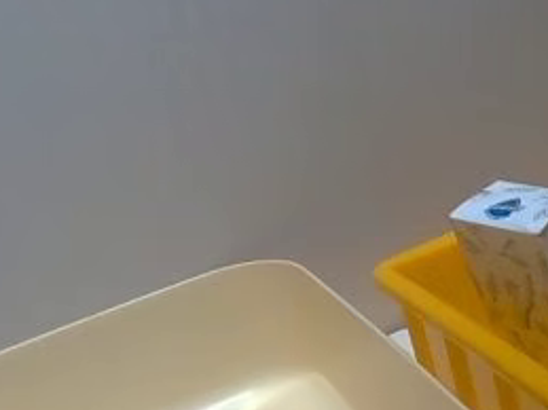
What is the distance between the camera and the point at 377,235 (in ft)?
1.669

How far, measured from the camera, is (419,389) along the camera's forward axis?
30.4 centimetres

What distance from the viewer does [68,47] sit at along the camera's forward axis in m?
0.447

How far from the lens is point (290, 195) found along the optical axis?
0.490 m

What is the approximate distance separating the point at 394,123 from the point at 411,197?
4.7 centimetres

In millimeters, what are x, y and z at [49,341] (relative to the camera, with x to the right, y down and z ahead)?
(-119, 74, 465)

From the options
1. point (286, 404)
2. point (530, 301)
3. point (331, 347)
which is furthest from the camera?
point (286, 404)

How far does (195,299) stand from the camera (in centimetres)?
47.8

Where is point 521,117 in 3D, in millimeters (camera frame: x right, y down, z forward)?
(155, -56, 517)

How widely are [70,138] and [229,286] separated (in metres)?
0.114

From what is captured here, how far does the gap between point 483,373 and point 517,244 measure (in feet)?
0.186

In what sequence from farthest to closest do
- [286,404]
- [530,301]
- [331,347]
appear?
[286,404] > [331,347] > [530,301]

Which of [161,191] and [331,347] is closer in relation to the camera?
[331,347]

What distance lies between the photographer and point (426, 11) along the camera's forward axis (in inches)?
19.23

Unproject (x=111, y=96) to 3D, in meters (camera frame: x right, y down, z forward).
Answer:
(-0.082, -0.055, 0.457)

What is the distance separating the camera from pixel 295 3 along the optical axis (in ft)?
1.540

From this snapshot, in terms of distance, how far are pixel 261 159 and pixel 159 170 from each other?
56 mm

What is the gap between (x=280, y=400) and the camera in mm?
471

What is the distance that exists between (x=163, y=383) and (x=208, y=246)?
82 millimetres

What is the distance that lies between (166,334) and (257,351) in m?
0.052

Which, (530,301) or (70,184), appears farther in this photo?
(70,184)

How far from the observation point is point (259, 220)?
1.605ft
